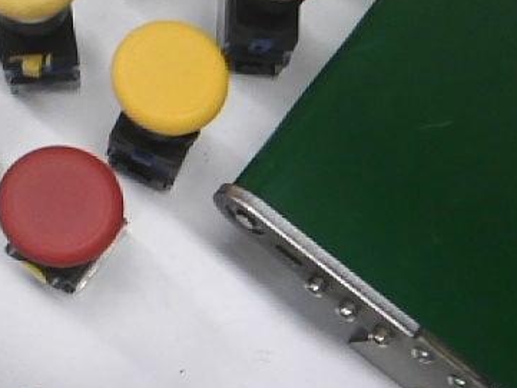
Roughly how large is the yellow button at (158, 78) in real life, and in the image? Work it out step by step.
Real size ≈ 3.8 cm
Edges: (112, 78), (228, 78)
Size in pixels = 228 − 112 = 116 px
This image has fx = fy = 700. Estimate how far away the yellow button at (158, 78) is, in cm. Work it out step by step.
Distance from the camera = focal length × real size / size in pixels = 700 × 3.8 / 116 = 22.9 cm
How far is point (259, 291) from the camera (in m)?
0.300
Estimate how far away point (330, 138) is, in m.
0.239
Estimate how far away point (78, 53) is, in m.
0.274
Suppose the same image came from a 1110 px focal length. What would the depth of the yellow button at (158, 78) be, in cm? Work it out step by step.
Distance from the camera = focal length × real size / size in pixels = 1110 × 3.8 / 116 = 36.4 cm
